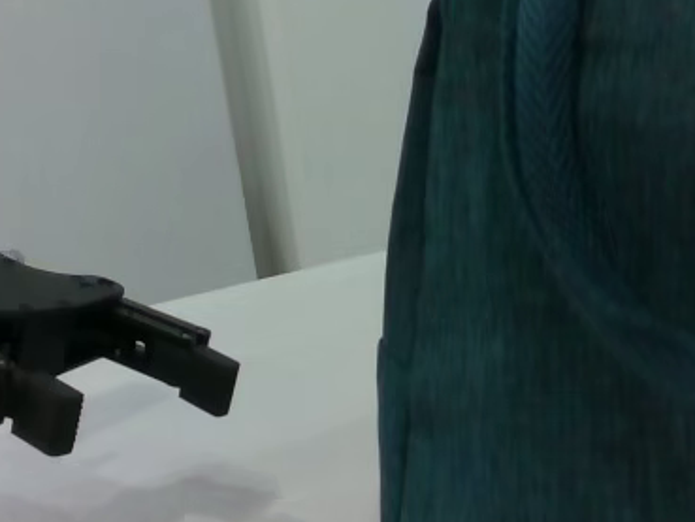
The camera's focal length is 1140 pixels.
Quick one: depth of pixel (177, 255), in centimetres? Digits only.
132.8
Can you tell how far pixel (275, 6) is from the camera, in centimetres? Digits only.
115.0
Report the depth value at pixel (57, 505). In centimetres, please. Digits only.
50.4
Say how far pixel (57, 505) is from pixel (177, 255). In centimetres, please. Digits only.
83.5
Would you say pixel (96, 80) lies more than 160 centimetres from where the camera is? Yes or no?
No.
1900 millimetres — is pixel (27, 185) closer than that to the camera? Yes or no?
Yes.
